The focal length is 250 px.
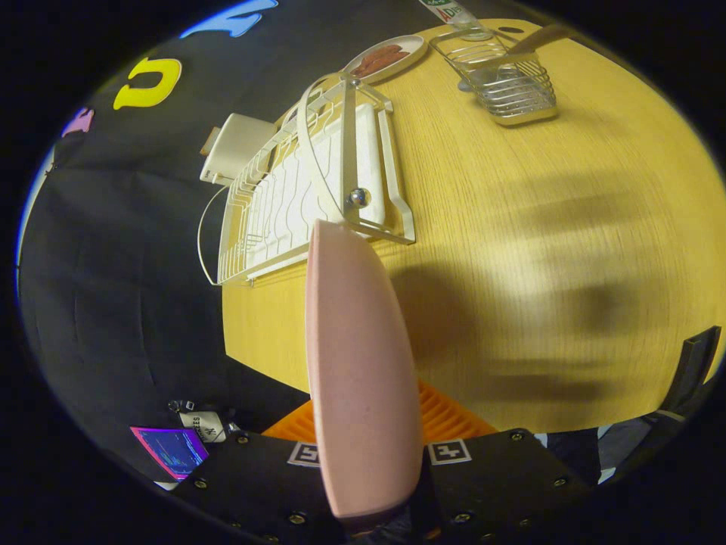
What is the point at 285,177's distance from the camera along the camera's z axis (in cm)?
44.5

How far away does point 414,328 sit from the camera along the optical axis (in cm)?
21.3

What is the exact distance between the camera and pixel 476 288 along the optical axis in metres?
0.179

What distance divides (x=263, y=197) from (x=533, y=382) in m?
0.584

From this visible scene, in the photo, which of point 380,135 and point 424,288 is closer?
point 424,288

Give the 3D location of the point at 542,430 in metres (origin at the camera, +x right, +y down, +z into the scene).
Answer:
(0.132, 0.135, 0.110)

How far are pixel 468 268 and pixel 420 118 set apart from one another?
0.741ft

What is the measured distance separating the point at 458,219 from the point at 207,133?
0.924m

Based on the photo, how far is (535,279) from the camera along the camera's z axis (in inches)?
5.74

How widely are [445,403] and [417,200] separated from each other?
0.679 ft

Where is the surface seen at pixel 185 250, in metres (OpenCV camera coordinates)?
(-0.772, -0.119, 0.874)

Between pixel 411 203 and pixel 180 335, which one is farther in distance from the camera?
pixel 180 335

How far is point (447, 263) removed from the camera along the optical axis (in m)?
0.201

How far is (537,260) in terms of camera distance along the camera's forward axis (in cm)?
14.6

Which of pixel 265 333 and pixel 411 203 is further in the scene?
pixel 265 333

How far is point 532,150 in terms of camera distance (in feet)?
0.495

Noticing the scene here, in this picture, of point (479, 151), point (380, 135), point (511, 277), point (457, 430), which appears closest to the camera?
point (457, 430)

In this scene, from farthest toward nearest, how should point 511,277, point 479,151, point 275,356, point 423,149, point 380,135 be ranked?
point 275,356
point 380,135
point 423,149
point 479,151
point 511,277

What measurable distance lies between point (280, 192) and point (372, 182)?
0.264 metres

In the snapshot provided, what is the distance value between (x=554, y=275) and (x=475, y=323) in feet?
0.245

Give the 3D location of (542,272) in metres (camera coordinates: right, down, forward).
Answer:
(0.126, -0.001, 0.142)

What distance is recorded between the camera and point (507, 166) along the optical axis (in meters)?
0.169

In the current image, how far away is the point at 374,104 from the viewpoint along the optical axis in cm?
29.6
